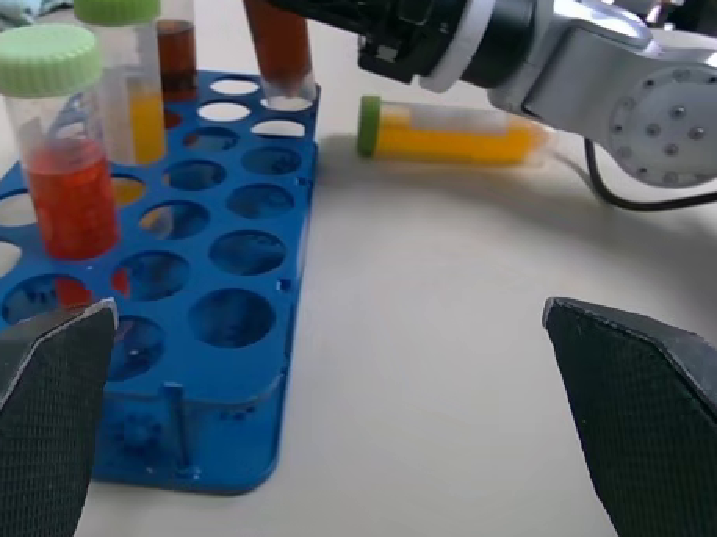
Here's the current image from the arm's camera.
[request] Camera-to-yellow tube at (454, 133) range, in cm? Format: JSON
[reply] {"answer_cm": 36.1}
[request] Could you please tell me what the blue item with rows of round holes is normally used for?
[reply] It is normally used to hold tubes upright.
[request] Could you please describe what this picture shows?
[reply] A robot arm reaches over a pale surface beside a blue rack holding capped tubes of coloured liquid, with another tube lying on its side and dark gripper fingers at the lower edges.
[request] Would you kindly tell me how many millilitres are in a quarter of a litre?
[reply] There are 250 millilitres in a quarter of a litre.
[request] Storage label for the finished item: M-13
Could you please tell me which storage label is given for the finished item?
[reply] The storage label given is M-13.
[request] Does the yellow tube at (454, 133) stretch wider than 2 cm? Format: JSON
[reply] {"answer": true}
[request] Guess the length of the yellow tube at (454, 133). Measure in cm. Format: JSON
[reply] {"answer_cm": 10.9}
